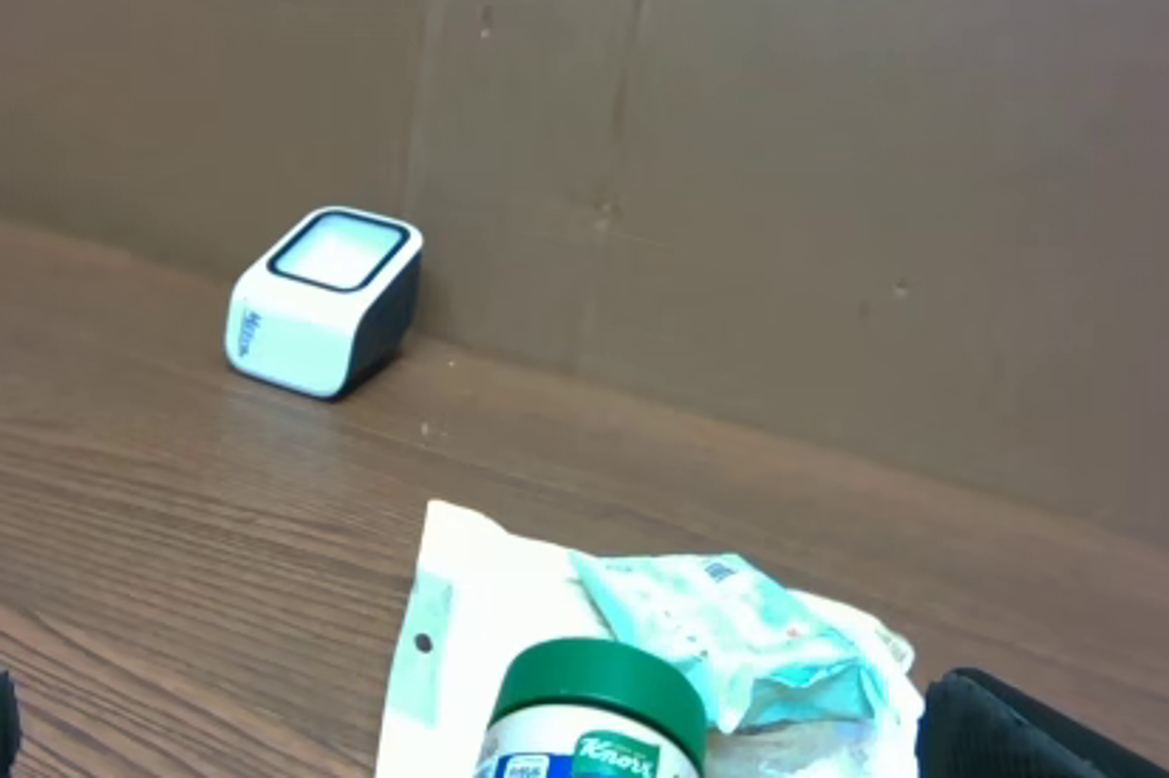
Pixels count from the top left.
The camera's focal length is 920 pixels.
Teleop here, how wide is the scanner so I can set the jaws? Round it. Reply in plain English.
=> That'd be about 0.11m.
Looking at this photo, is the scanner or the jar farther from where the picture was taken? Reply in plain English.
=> The more distant is the scanner.
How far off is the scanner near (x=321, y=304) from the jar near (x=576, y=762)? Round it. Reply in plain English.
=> It comes to 0.37m.
